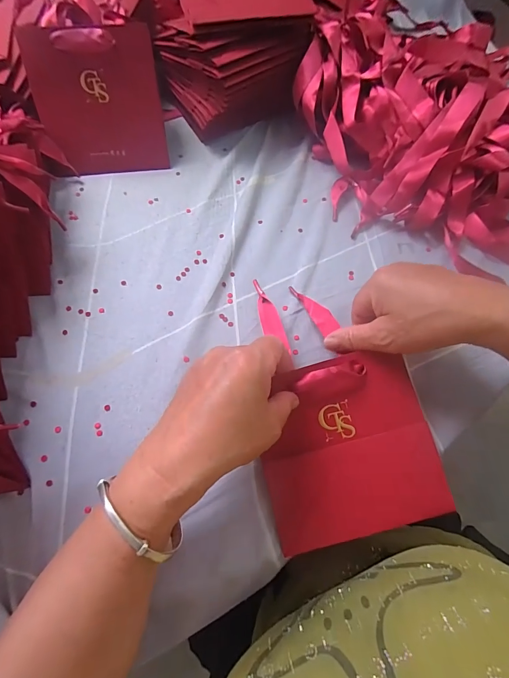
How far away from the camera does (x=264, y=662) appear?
22.7cm

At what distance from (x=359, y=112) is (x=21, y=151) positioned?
0.363 meters

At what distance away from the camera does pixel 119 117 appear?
0.401 m

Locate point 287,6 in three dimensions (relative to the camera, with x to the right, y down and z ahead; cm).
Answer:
(3.7, -37.6, 37.6)

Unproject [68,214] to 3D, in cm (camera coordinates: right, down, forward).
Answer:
(-22.0, -14.8, 39.5)

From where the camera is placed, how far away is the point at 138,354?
322 millimetres

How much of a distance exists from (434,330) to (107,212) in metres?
0.374

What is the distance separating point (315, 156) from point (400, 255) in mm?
178

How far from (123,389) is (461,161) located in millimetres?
423

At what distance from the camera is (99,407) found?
0.302 meters

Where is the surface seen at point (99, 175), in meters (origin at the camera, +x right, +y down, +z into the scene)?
(-0.196, -0.207, 0.420)

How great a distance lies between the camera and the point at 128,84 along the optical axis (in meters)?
0.387

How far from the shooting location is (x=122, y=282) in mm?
354

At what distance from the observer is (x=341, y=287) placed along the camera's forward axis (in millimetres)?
354

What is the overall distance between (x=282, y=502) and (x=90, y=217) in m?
0.372

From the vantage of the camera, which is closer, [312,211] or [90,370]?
[90,370]

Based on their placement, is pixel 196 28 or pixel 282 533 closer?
pixel 282 533

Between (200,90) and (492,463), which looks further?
(492,463)

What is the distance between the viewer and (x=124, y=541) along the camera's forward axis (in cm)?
18.4

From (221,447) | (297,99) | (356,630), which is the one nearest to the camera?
(221,447)

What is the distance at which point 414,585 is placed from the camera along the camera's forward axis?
0.223 metres

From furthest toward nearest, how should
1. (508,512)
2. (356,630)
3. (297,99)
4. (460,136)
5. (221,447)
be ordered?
(508,512), (297,99), (460,136), (356,630), (221,447)

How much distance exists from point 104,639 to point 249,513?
118 millimetres
